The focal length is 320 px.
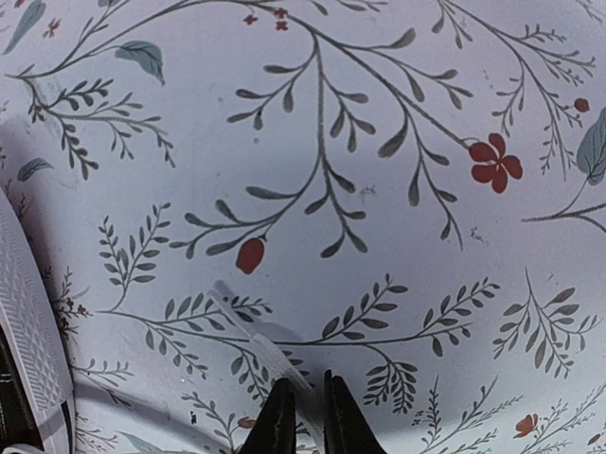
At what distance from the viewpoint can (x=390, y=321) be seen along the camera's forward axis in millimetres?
91

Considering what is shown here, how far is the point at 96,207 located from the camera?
0.10 m

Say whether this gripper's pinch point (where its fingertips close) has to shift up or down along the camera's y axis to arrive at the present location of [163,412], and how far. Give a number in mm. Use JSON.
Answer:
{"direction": "down", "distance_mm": 18}

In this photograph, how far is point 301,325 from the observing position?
93mm

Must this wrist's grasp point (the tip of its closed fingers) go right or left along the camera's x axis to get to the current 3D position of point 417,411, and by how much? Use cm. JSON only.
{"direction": "right", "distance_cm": 3.7}

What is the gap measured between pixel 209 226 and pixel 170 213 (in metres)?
0.01

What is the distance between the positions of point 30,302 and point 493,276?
0.513 feet

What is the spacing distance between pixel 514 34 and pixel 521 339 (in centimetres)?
10.5

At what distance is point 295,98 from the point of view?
0.09 meters

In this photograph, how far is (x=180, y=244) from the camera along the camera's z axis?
9.4 cm

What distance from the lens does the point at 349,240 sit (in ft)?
0.30

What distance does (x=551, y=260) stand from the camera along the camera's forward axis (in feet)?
0.28

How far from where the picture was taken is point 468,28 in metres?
0.08

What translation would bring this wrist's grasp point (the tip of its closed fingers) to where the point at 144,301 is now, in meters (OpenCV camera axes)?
(-0.054, -0.027, 0.003)

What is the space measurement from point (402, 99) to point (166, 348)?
0.358 ft

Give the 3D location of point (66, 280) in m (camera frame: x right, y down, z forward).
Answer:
(-0.090, 0.021, 0.098)

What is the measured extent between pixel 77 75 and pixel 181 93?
5.1 cm

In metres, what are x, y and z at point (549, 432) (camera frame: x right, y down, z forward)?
(0.105, 0.089, 0.090)

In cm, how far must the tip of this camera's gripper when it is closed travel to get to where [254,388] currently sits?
1.8

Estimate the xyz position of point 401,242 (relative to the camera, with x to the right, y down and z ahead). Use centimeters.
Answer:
(2.8, 0.5, 8.9)

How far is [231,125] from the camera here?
3.56 inches

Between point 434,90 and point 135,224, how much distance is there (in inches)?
4.01
